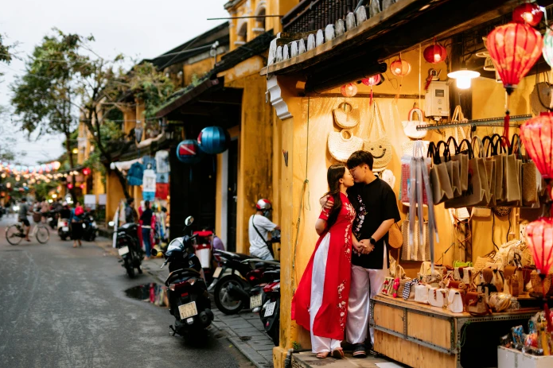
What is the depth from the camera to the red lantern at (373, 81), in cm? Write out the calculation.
Edges: (362, 84), (383, 76)
Real span across the view ≈ 25.9 cm
Span in the image = √((383 − 362)² + (84 − 76)²) = 22 px
Focal length ≈ 610 px
Distance from the camera = focal length × real span ÷ span in the image = 610 × 25.9 ÷ 22 = 718.1 cm
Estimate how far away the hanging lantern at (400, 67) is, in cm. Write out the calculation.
Edges: (389, 67), (411, 67)
Real span across the view ≈ 25.0 cm
Span in the image = 411 − 389 = 22 px
Distance from the camera = focal length × real span ÷ span in the image = 610 × 25.0 ÷ 22 = 693.2 cm
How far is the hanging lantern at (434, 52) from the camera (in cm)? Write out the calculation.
Edges: (423, 53), (447, 53)
Real span across the view ≈ 27.4 cm
Span in the image = 447 − 423 = 24 px
Distance from the camera = focal length × real span ÷ span in the image = 610 × 27.4 ÷ 24 = 696.4 cm
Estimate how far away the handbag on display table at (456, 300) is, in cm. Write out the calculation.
Edges: (455, 288), (455, 313)
Real span across the view ≈ 22.7 cm
Span in the image = 313 − 288 = 25 px
Distance from the camera = focal length × real span ÷ span in the image = 610 × 22.7 ÷ 25 = 553.9 cm
